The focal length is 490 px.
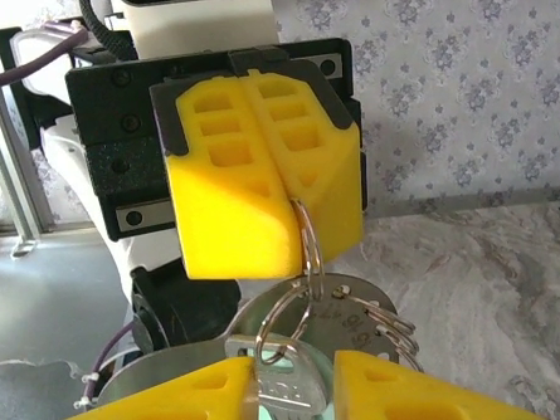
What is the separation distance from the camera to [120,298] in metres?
0.608

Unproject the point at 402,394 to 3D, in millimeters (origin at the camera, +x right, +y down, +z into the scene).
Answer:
(18, 28, 74)

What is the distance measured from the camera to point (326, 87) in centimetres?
14.1

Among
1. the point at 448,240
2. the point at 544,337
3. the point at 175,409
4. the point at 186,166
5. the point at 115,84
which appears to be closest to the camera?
the point at 175,409

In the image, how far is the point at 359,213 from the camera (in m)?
0.128

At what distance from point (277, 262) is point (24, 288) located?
619 millimetres

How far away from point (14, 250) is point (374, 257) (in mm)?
503

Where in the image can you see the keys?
[287,382]

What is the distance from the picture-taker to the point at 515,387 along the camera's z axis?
0.474m

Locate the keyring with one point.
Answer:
(307,248)

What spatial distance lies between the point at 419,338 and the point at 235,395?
19.48 inches

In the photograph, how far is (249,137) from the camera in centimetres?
12.3

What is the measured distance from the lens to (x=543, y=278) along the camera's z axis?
0.599 meters

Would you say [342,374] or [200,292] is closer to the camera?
[342,374]

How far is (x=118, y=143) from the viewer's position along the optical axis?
0.543 feet

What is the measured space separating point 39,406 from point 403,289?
40.9cm

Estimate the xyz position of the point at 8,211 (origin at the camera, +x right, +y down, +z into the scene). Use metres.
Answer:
(-0.403, 0.002, 0.735)

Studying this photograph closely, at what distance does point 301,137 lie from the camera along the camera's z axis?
0.416ft

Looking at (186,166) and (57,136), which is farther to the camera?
(57,136)
